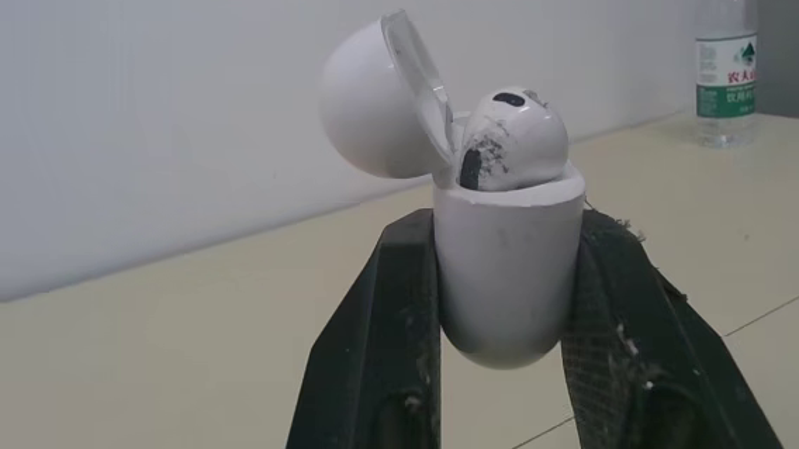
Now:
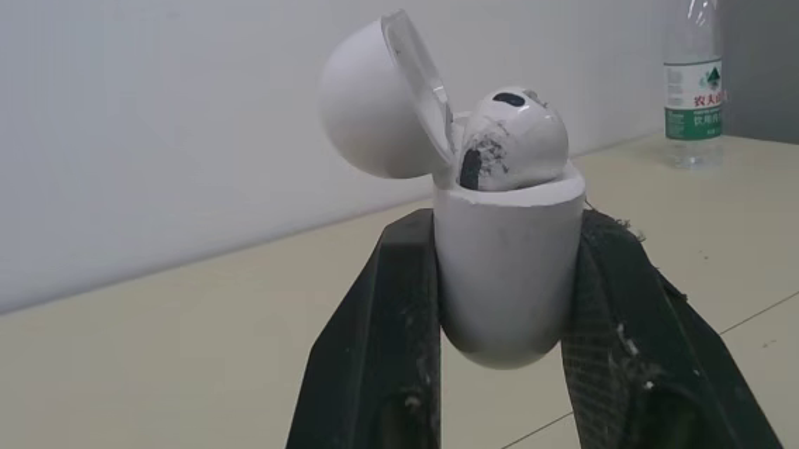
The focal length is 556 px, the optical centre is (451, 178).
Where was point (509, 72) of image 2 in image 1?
[536, 50]
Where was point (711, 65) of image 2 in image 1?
[745, 40]
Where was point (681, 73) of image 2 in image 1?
[714, 49]
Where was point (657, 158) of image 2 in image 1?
[687, 137]
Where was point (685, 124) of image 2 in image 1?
[718, 101]
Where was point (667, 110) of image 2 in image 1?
[699, 87]
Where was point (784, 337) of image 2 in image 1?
out of view
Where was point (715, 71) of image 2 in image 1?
[750, 46]
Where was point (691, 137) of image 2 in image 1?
[723, 114]
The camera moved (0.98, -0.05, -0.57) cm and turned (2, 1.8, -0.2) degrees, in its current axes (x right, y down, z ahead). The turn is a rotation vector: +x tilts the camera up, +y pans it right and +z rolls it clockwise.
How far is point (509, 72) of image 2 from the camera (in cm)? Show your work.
Match in image 1: (536, 50)
Lens distortion: small
Corrected for the turn = (536, 50) rotated by (-2, -1.8, 0.2) degrees = (518, 71)
Parallax in x = 518 - 509 = 9 px, too small to triangulate
Depth by eye ≈ 67.5 cm
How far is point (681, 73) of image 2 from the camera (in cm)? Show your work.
Match in image 1: (714, 49)
Lens distortion: small
Corrected for the turn = (714, 49) rotated by (-2, -1.8, 0.2) degrees = (692, 72)
Parallax in x = 692 - 681 = 11 px
Pixels from centre = 692 - 451 = 241 px
Depth = (focal length · move right - pixels from centre · move ahead) / parallax = (556 · 0.98 - 241 · (-0.57)) / 11 = (544.88 - (-137.37)) / 11 = 682.25 / 11 = 62.0 cm
